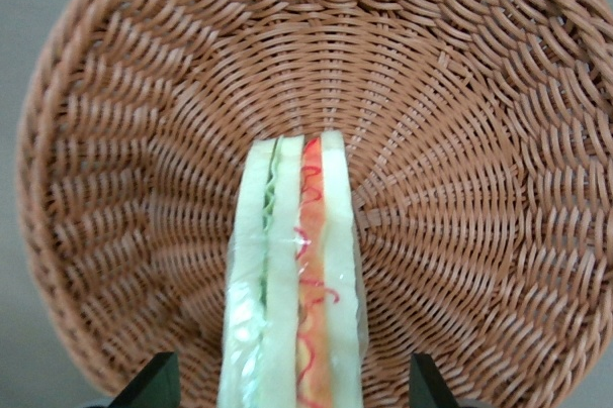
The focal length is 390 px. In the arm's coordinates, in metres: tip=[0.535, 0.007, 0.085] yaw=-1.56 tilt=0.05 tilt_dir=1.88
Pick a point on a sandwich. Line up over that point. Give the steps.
Sandwich: at (293, 350)
Spot straight below the gripper: (297, 360)
Offset right in the picture ~ 0.002 m
Offset up in the picture ~ 0.016 m
Picture right, in the arm's axes = (cos(yaw), sin(yaw)) = (cos(-1.56), sin(-1.56)) = (0.011, -1.000)
Picture up, in the arm's axes = (-sin(yaw), cos(yaw)) = (1.000, 0.011)
Move = offset right * picture right + offset up * picture up = 0.002 * (0.011, -1.000) + 0.016 * (1.000, 0.011) = (0.016, -0.002) m
New position = tip + move = (0.535, 0.007) + (0.016, -0.002) = (0.551, 0.005) m
Distance to move = sqrt(0.016**2 + (-0.002)**2) = 0.016 m
Already lined up (within 0.02 m)? 0.016 < 0.02, so yes
